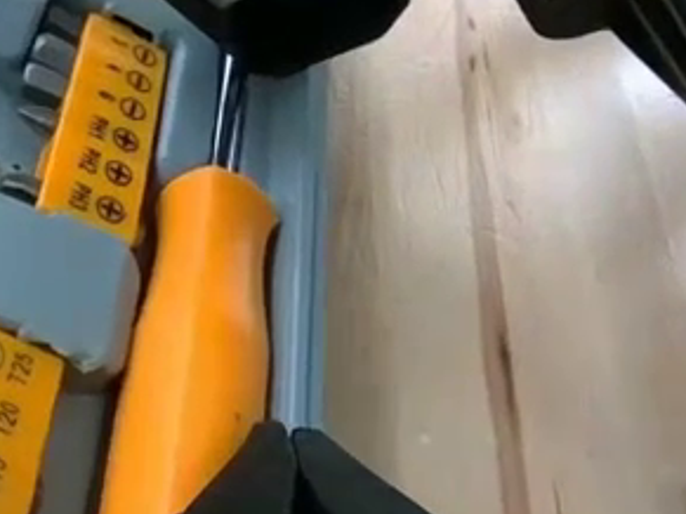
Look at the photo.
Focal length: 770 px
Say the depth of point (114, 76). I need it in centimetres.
12.5 centimetres.
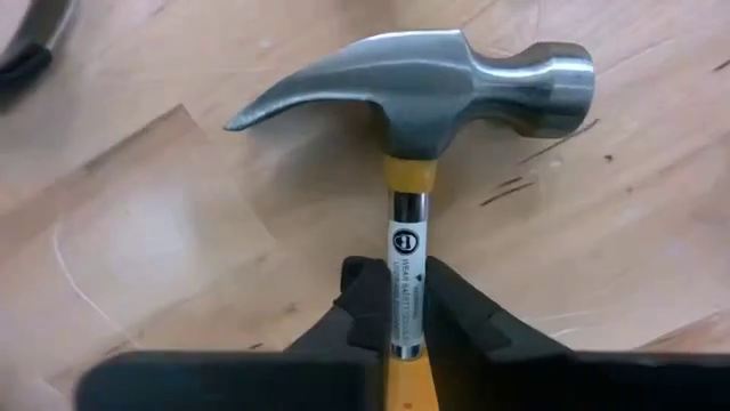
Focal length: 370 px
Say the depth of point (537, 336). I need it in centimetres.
6.2 centimetres.
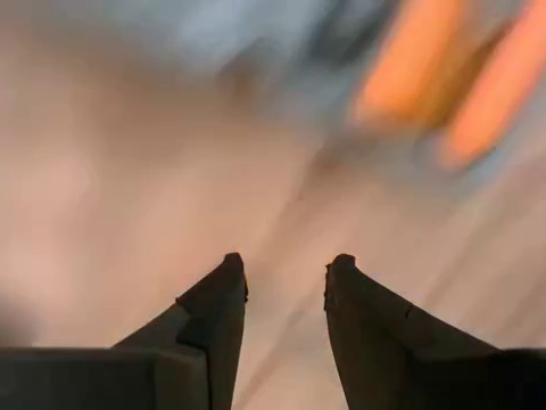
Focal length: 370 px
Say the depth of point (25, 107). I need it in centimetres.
11.8 centimetres.
